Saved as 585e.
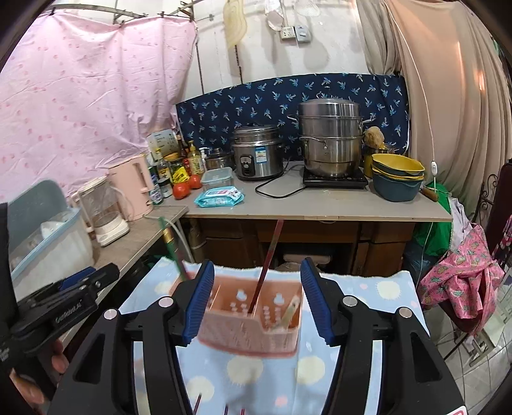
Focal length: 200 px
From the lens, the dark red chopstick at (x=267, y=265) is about 10.1 inches away.
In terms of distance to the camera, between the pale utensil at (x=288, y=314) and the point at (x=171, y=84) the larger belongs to the point at (x=171, y=84).
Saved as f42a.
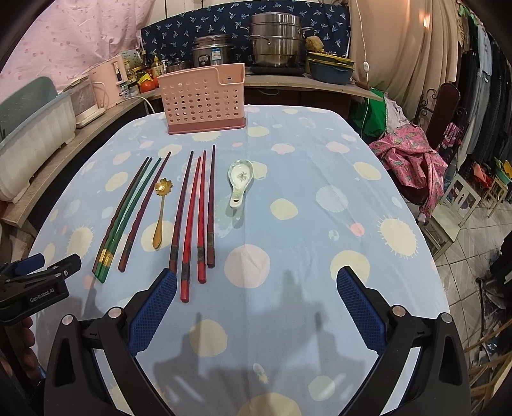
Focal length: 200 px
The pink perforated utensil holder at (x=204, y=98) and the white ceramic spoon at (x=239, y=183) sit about 9.0 inches from each other.
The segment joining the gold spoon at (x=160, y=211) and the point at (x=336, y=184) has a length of 9.9 inches.
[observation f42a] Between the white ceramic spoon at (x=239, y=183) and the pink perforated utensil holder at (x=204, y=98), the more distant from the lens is the pink perforated utensil holder.
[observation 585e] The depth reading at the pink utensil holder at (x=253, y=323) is 8.5 inches.
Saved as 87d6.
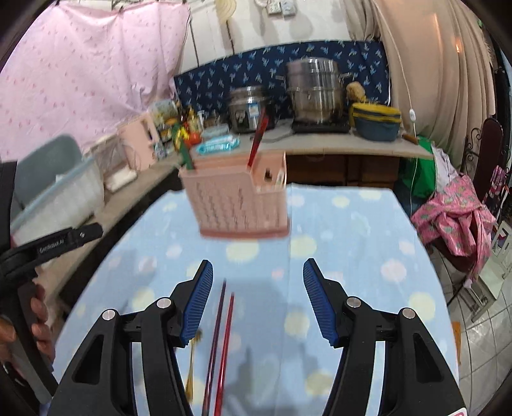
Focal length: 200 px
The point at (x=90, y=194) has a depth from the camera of 18.0 inches.
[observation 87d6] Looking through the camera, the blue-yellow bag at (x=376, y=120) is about 24.5 inches away.
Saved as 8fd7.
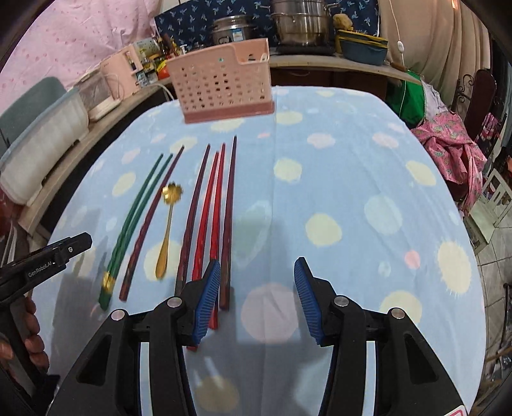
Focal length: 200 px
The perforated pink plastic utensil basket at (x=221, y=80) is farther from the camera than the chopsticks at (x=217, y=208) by 3.1 inches.
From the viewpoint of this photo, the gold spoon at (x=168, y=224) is 8.0 inches away.
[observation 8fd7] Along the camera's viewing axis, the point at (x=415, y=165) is 8.3 inches out.
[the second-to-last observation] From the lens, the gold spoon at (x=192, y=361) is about 7.7 inches away.
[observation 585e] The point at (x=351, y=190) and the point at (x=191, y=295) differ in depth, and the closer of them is the point at (x=191, y=295).
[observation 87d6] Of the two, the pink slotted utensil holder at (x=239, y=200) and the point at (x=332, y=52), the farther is the point at (x=332, y=52).
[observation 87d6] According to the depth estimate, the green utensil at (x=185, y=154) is 13.9 inches from the camera.
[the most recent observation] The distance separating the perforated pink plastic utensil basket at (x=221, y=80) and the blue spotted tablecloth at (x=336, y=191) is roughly 10.6 inches.
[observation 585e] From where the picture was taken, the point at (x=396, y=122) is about 30.2 inches away.
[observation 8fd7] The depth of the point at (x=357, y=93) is 15.0 inches.
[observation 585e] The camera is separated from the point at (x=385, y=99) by 29.8 inches.
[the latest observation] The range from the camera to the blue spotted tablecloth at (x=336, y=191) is 7.8 inches.
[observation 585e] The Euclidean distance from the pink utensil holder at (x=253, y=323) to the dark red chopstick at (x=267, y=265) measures 3.1 inches.
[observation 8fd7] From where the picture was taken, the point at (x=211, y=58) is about 9.7 inches away.
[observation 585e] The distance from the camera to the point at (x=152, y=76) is 32.4 inches.
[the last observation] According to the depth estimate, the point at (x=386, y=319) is 2.5 inches from the camera.
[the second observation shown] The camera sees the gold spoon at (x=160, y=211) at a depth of 9.6 inches.
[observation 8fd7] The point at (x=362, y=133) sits 10.4 inches from the camera.
